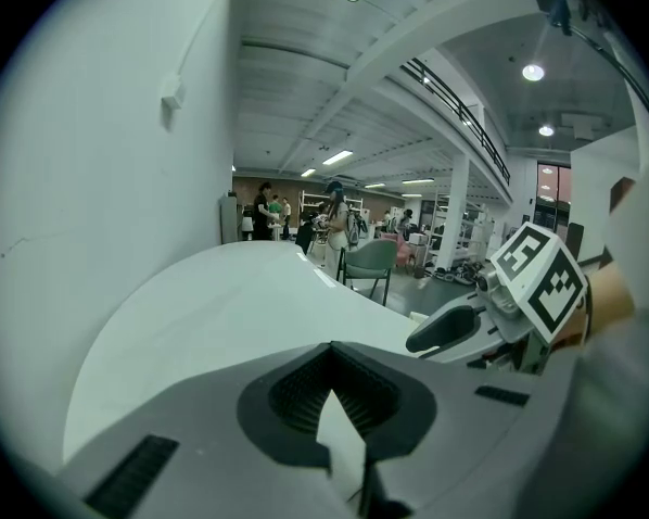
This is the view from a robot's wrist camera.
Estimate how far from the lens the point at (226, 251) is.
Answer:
~0.67 m
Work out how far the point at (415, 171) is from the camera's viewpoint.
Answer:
~4.36 m
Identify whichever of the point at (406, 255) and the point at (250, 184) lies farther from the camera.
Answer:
The point at (250, 184)
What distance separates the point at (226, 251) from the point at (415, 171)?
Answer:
~5.61 m
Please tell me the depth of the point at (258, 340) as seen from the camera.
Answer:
~0.23 m
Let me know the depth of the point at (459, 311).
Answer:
~0.16 m
